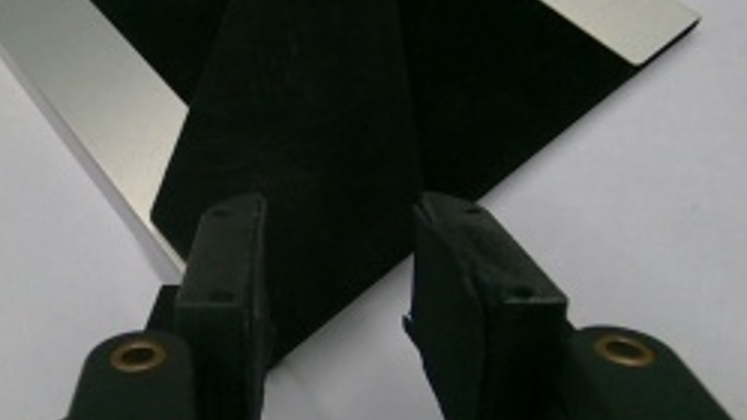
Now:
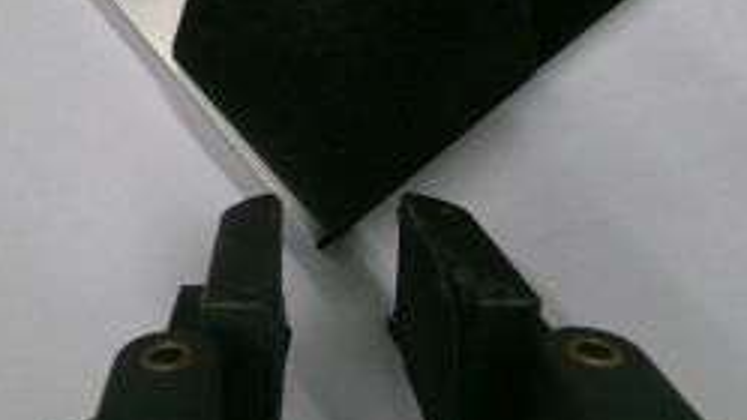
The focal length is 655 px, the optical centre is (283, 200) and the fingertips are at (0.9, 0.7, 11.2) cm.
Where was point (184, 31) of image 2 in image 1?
[160, 201]
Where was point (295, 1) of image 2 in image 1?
[246, 181]
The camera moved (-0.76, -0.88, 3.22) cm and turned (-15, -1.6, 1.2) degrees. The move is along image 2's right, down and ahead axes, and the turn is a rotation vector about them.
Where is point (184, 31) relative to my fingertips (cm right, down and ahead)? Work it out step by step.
Same point in image 1: (160, 201)
Lens distortion: small
Corrected for the turn = (160, 201) rotated by (15, 1.6, -1.2) degrees = (173, 29)
Disparity in x = 173 − 184 = -11 px
Pixels from centre = 173 − 283 = -110 px
Depth = (focal length × move right − pixels from centre × move ahead) ÷ disparity = (655 × (-0.76) − (-110) × 3.22) ÷ (-11) = (-497.8 − (-354.2)) ÷ (-11) = -143.6 ÷ (-11) = 13.1 cm
Right of the camera = (x − centre x) × depth ÷ focal length = (184 − 283) × 13.1 ÷ 655 = -2.0 cm
Down from the camera = (y − centre y) × depth ÷ focal length = (31 − 200) × 13.1 ÷ 655 = -3.4 cm
Offset = (right, down, depth) − fingertips = (-2.0, -3.4, 13.1) − (0.9, 0.7, 11.2) = (-2.9, -4.1, 1.9) cm
Between the fingers? no
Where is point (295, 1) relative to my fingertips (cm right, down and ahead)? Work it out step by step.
Same point in image 1: (246, 181)
Lens distortion: small
Corrected for the turn = (246, 181) rotated by (15, 1.6, -1.2) degrees = (261, 5)
Disparity in x = 261 − 295 = -34 px
Pixels from centre = 261 − 283 = -22 px
Depth = (focal length × move right − pixels from centre × move ahead) ÷ disparity = (655 × (-0.76) − (-22) × 3.22) ÷ (-34) = (-497.8 − (-70.84)) ÷ (-34) = -426.96 ÷ (-34) = 12.6 cm
Right of the camera = (x − centre x) × depth ÷ focal length = (295 − 283) × 12.6 ÷ 655 = 0.2 cm
Down from the camera = (y − centre y) × depth ÷ focal length = (1 − 200) × 12.6 ÷ 655 = -3.8 cm
Offset = (right, down, depth) − fingertips = (0.2, -3.8, 12.6) − (0.9, 0.7, 11.2) = (-0.7, -4.5, 1.4) cm
Between the fingers? no
